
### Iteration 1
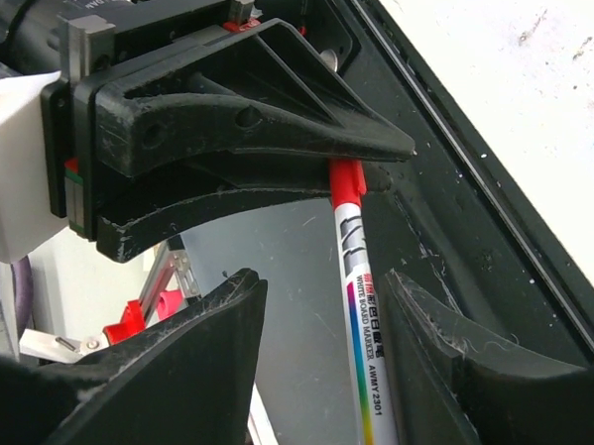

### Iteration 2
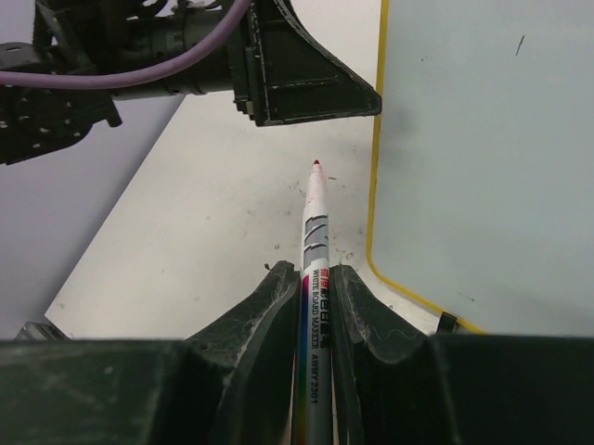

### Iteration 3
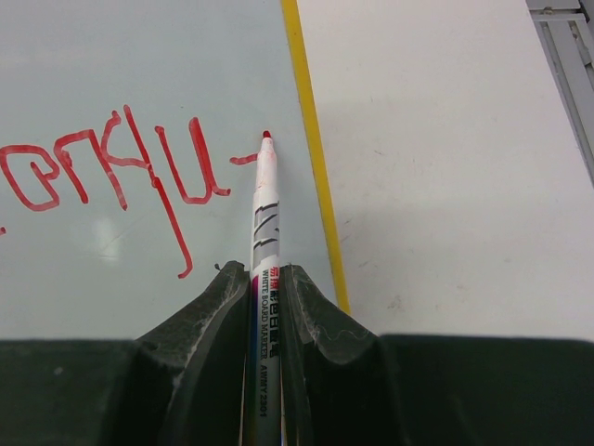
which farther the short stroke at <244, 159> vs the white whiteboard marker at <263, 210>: the short stroke
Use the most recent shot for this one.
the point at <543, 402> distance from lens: 31 millimetres
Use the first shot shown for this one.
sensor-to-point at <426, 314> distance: 93 millimetres
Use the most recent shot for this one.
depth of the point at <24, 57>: 138 millimetres
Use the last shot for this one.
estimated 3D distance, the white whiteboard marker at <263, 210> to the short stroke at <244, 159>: 41 millimetres
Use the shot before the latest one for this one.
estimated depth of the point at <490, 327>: 315 millimetres
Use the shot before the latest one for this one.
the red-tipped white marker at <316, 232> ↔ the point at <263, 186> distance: 423 millimetres
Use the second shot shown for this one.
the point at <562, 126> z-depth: 225 millimetres
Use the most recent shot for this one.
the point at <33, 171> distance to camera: 152 millimetres
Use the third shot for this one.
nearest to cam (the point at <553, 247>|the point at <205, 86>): the point at <205, 86>
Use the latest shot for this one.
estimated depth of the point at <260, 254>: 129 millimetres
